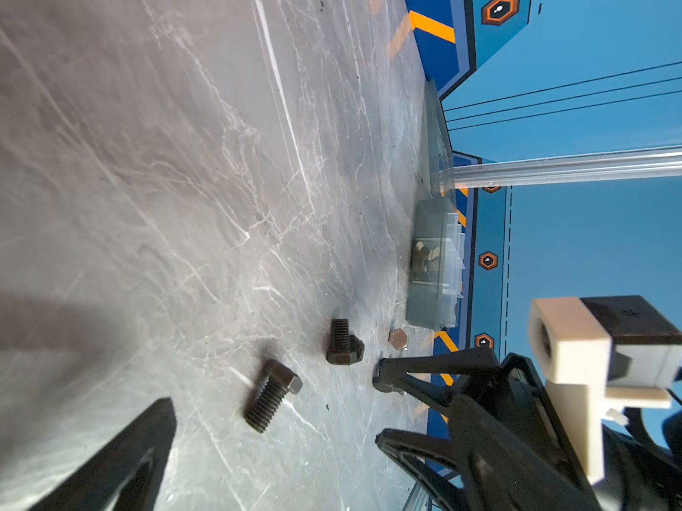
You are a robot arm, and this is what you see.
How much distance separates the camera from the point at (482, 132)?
roughly 0.673 m

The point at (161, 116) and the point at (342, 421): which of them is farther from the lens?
the point at (342, 421)

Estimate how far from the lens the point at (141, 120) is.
roughly 0.101 m

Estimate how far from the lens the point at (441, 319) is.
roughly 0.456 m

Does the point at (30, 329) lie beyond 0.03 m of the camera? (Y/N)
Y

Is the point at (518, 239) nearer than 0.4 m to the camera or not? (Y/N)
N

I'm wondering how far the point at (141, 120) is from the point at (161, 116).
roughly 0.009 m

